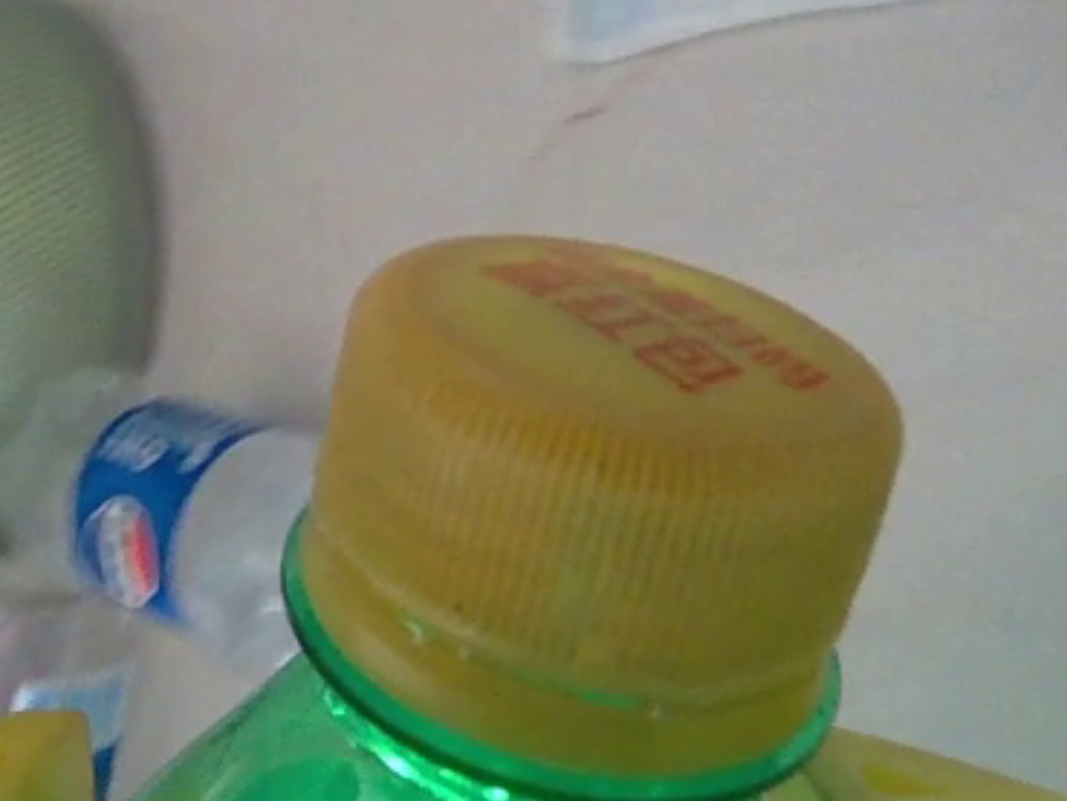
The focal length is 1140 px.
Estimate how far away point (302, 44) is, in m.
0.32
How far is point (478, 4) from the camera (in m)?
0.28
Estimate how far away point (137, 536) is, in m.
0.28
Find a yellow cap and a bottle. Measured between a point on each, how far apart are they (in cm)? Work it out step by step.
Yellow cap: at (608, 472), depth ~ 6.2 cm
Bottle: at (157, 501), depth ~ 27.3 cm
Gap in the image plane ~ 7.8 cm
Depth gap = 27.3 - 6.2 = 21.1 cm
Distance = sqrt(gap in the image plane**2 + depth gap**2) = sqrt(7.8**2 + 21.1**2) = 22.5 cm
